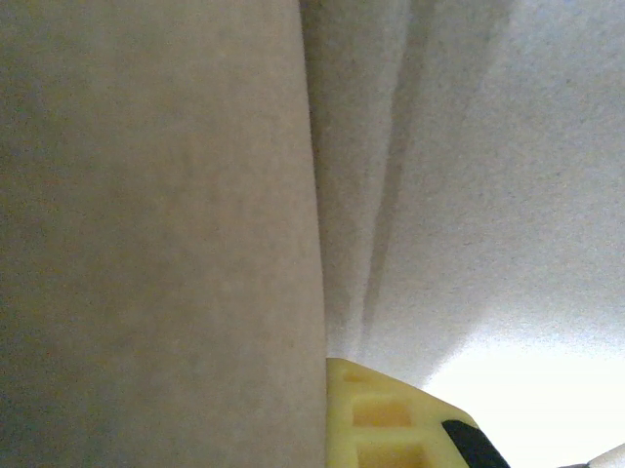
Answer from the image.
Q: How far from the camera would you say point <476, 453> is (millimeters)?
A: 55
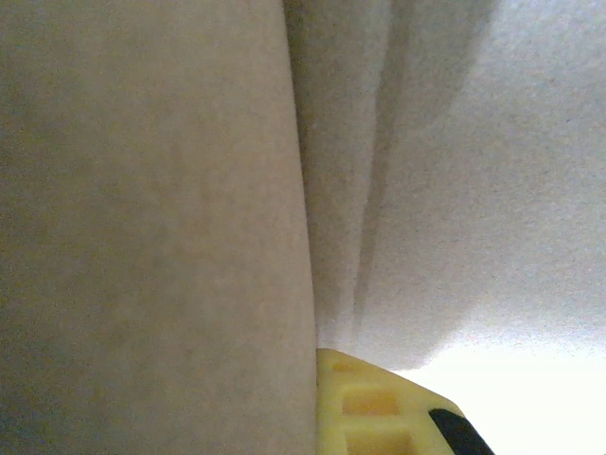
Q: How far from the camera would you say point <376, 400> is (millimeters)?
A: 72
